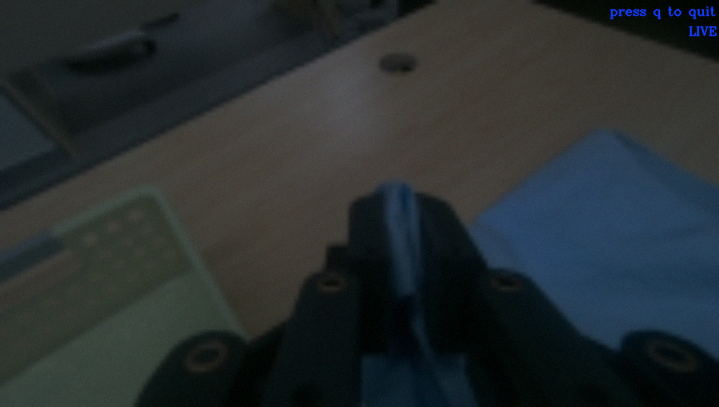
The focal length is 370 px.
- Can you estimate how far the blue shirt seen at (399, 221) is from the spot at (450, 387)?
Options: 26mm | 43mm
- 43mm
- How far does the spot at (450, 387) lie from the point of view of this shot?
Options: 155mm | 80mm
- 80mm
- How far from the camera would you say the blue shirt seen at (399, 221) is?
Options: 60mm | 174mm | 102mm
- 102mm
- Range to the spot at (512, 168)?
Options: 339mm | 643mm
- 339mm
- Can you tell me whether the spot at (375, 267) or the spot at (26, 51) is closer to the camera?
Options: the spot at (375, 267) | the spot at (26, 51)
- the spot at (375, 267)
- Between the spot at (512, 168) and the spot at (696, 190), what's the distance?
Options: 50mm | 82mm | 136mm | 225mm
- 136mm
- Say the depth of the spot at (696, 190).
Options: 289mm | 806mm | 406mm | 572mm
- 289mm
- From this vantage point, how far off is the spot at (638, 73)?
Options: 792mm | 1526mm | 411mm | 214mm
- 411mm
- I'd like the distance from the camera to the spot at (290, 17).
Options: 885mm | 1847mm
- 1847mm
